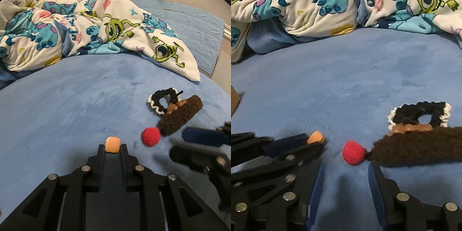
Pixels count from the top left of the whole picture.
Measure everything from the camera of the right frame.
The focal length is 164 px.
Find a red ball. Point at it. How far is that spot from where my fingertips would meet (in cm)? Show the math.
Where the fingertips would meet: pixel (346, 166), depth ≈ 12.9 cm
Red ball: pixel (354, 152), depth ≈ 16.2 cm
Forward = object depth − fingertip depth = 16.2 − 12.9 = 3.3 cm
Right of the fingertips ≈ 0.8 cm
Down from the fingertips ≈ -0.6 cm
Distance = √(forward² + right² + down²) = √(3.3² + 0.8² + (-0.6)²) = 3.4 cm
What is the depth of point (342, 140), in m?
0.193
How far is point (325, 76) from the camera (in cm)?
30.1
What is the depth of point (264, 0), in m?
0.356
